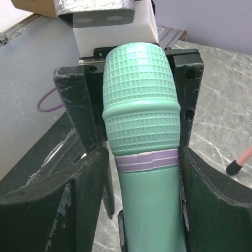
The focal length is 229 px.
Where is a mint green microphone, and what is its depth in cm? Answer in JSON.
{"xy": [143, 131], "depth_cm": 12.5}
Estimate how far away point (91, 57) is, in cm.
15.4
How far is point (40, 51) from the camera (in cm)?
69.1
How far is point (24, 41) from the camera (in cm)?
73.7
